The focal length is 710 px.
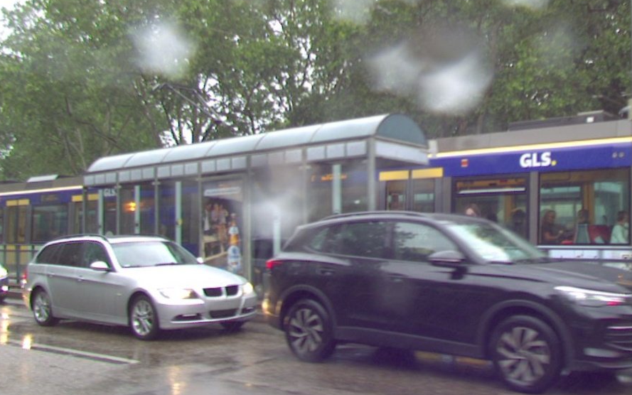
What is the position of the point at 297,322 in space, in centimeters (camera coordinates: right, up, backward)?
(-19, -138, -803)

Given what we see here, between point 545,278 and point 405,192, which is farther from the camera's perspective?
point 405,192

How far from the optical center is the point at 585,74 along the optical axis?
2780 cm

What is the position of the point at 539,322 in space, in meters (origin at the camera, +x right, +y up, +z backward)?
(1.95, -1.06, -5.97)

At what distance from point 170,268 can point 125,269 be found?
0.62m

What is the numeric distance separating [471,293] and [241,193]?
7.18 m

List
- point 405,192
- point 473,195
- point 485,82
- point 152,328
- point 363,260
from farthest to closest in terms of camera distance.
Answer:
point 485,82 > point 405,192 > point 473,195 > point 152,328 > point 363,260

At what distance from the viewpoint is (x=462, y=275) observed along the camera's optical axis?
21.6ft

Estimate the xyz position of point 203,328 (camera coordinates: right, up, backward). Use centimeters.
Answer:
(-151, -175, -987)

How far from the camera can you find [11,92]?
48490 millimetres

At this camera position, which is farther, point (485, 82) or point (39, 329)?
point (485, 82)

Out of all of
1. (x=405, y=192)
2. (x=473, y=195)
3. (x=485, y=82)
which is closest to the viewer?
(x=473, y=195)

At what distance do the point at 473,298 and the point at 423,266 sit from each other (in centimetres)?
59

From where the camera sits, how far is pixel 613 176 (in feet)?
43.5

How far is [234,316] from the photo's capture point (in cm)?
1010

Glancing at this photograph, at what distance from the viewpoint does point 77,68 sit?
51.5 meters

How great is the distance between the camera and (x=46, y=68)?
51.8m

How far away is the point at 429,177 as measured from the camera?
44.6 ft

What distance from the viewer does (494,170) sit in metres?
12.6

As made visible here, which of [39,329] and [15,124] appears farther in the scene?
[15,124]

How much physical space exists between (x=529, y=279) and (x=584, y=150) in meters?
6.07

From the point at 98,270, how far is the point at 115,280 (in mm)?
388

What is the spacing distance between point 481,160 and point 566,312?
23.5ft
